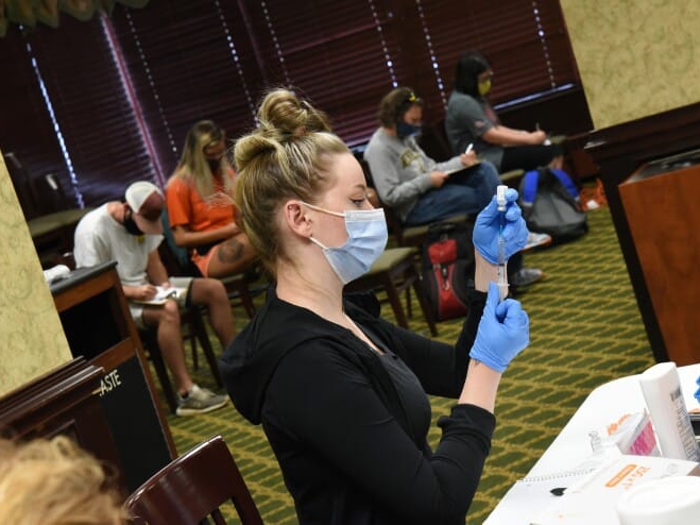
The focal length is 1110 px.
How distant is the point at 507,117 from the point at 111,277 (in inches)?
214

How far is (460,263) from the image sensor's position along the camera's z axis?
241 inches

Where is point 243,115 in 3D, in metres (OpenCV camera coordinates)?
(-0.95, -1.32, 9.94)

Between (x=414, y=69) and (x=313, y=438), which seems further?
(x=414, y=69)

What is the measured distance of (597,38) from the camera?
3982 mm

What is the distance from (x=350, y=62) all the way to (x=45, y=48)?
2.60 m

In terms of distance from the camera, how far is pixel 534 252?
7.34 metres

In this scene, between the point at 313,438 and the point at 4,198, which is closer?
the point at 313,438

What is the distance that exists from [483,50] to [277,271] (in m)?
7.83

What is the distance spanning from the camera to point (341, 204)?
206 centimetres

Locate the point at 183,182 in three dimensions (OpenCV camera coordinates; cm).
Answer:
(-93, -45, 621)

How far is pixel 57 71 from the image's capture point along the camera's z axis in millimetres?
9254

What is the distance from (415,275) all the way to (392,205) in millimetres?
444

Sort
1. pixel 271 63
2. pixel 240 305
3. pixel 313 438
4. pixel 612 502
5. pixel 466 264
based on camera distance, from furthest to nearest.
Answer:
pixel 271 63, pixel 240 305, pixel 466 264, pixel 313 438, pixel 612 502

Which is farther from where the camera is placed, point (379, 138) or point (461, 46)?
point (461, 46)

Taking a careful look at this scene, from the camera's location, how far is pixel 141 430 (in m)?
4.47

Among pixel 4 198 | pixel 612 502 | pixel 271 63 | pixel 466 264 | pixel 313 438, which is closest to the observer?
pixel 612 502

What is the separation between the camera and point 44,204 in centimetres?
897

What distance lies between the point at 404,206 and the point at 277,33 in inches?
155

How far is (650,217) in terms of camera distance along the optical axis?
372cm

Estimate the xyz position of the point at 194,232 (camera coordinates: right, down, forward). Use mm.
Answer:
(-894, -174, 6384)

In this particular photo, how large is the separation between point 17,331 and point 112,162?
6618mm

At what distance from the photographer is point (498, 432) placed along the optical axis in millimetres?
4207
